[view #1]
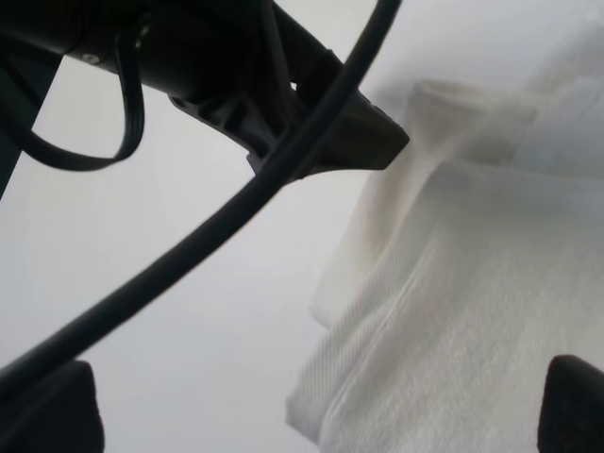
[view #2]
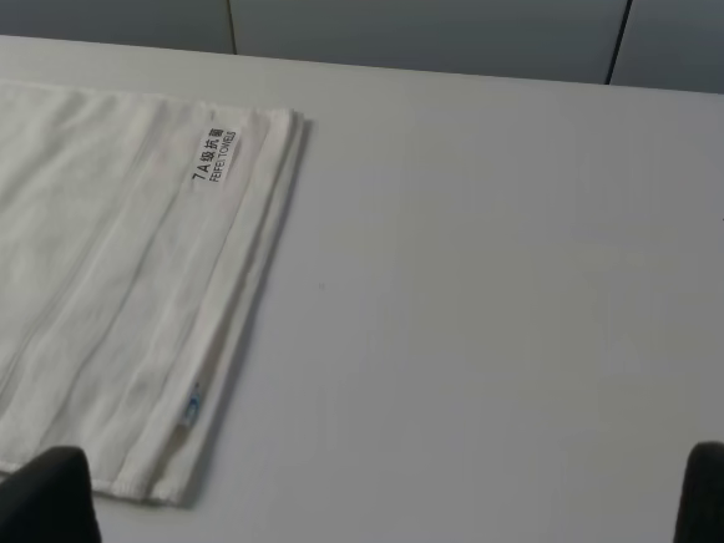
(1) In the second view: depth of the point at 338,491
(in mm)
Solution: Its depth is about 395 mm.
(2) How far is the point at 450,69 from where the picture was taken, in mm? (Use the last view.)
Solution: I'd say 769 mm.
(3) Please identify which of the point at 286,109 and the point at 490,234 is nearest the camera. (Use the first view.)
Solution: The point at 286,109 is in front.
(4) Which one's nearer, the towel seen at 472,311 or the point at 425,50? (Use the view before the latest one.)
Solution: The towel seen at 472,311 is closer.
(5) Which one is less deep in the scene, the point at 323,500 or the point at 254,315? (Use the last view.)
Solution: The point at 323,500 sits closer.
